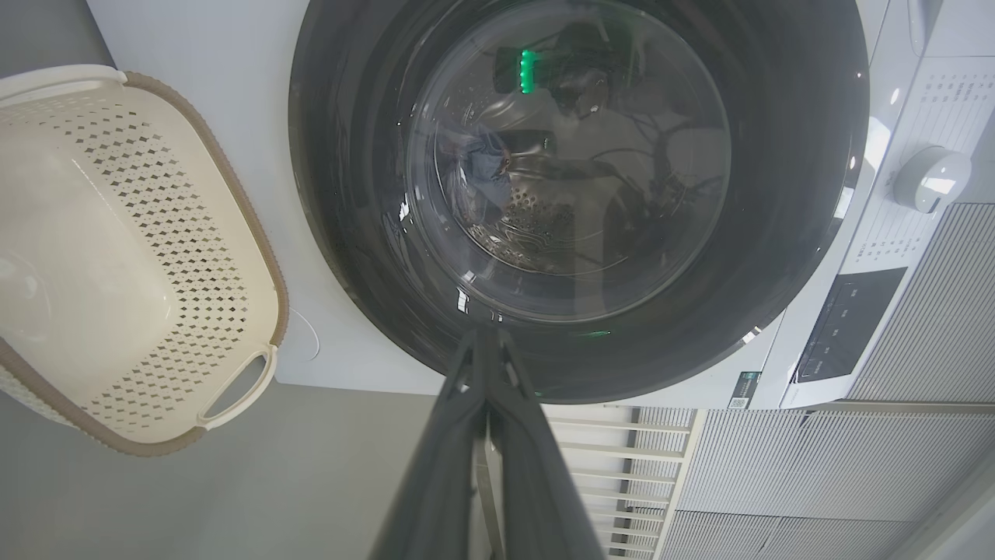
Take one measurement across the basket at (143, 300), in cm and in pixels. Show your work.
True span ≈ 30.1 cm
Edges: (143, 76), (143, 455)
Span in the image = 455 - 76 = 379 px
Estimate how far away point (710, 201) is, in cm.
32.4
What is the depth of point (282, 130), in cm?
35.8
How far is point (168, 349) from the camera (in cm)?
41.6
